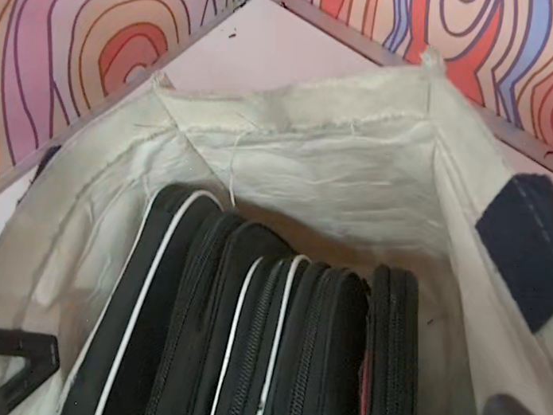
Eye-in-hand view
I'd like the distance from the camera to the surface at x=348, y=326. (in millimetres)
Looks like 265 mm.

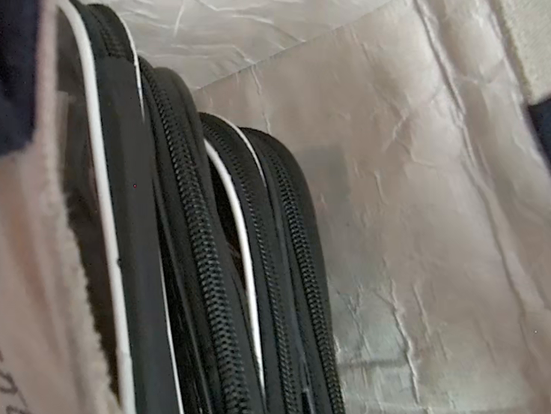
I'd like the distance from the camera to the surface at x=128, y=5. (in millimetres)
Looks like 153 mm.

